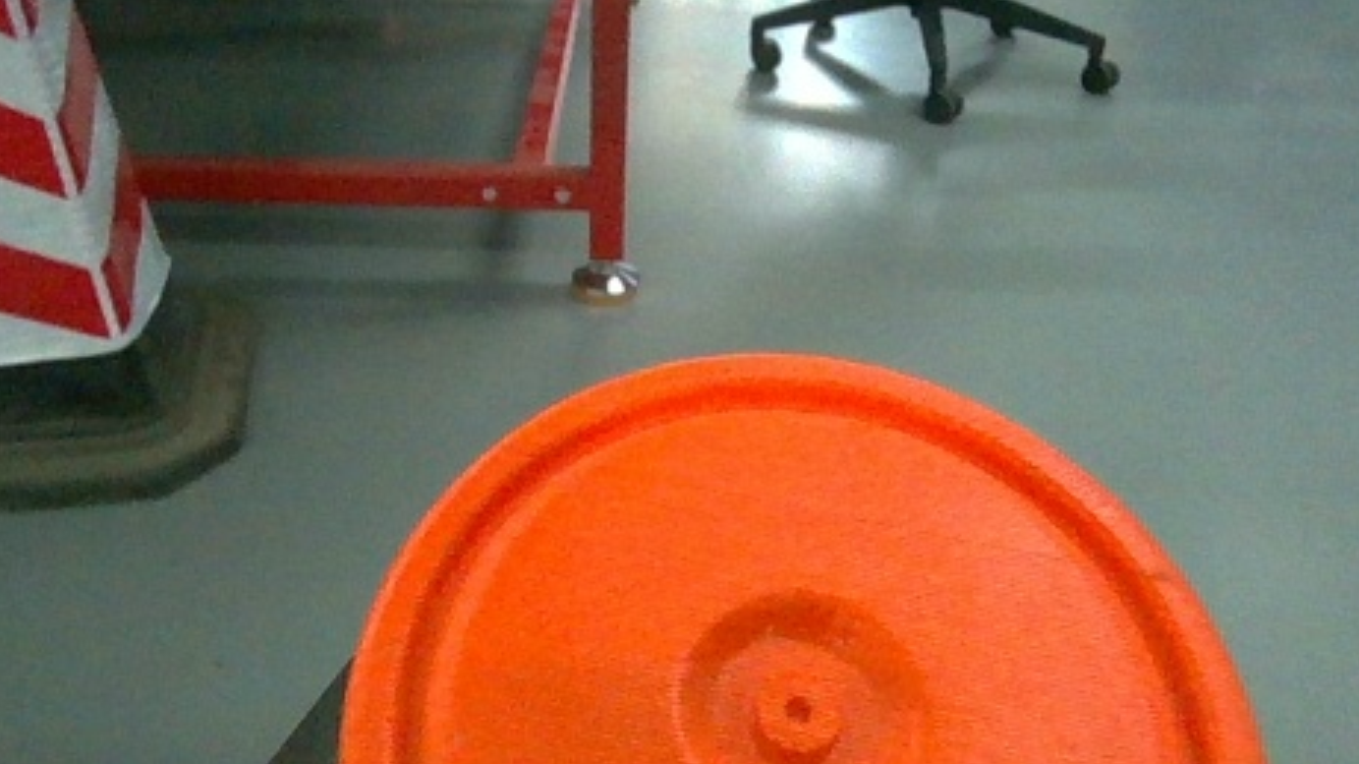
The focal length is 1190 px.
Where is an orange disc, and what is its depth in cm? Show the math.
Location: (788, 715)
Endpoints: (349, 705), (1248, 705)
Apparent size = 1248 - 349 = 899 px
True size ≈ 4.9 cm
Distance = focal length × true size / apparent size = 1190 × 4.9 / 899 = 6.5 cm
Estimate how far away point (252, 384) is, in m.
1.209
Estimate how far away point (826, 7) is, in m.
2.106
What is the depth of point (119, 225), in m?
1.089
